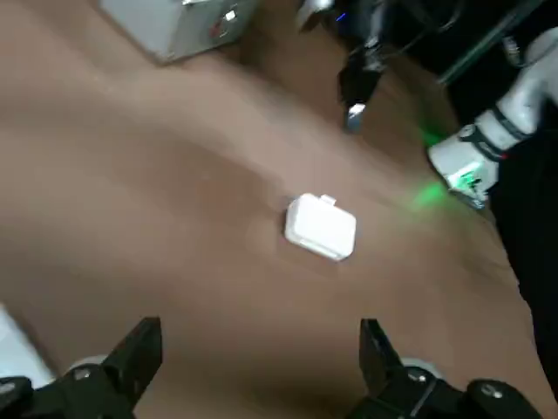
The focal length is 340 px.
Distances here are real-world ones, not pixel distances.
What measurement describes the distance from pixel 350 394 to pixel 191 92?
52.1 centimetres

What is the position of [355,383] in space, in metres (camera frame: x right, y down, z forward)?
(0.099, 0.225, 0.447)

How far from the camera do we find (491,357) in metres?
0.628

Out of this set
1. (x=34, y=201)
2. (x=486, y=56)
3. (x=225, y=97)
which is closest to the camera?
(x=34, y=201)

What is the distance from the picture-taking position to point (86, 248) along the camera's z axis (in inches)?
14.24

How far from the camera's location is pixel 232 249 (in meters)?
0.458

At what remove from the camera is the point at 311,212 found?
20.13 inches

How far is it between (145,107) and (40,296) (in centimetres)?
30.4

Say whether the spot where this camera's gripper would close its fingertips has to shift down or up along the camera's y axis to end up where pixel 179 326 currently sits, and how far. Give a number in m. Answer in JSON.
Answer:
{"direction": "down", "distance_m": 0.072}

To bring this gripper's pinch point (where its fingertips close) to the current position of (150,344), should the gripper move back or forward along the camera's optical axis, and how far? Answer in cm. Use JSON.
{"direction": "back", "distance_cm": 2.6}

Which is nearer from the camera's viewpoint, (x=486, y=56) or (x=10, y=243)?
(x=10, y=243)

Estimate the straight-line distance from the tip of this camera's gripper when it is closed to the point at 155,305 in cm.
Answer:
25.3

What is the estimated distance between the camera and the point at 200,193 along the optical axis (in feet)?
1.565

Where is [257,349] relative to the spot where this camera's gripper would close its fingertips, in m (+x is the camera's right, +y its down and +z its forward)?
(-0.019, 0.111, 0.247)

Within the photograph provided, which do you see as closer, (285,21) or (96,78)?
(96,78)

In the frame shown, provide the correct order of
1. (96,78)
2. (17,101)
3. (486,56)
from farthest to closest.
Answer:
(486,56) > (96,78) > (17,101)

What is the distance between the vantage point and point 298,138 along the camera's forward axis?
672 millimetres

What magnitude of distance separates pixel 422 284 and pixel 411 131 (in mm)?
528

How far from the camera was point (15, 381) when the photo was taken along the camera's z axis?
9.4 centimetres

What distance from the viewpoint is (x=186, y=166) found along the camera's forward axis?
0.489m

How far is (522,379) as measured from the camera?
25.35 inches

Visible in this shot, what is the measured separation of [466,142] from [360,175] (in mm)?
353

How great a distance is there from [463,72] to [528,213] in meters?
0.773

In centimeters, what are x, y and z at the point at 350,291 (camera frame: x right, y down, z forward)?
(11.1, 12.2, 53.1)

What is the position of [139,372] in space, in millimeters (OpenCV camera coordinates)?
(-50, 56, 120)

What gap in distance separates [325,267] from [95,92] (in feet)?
1.385

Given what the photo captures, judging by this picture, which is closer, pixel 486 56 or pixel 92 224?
pixel 92 224
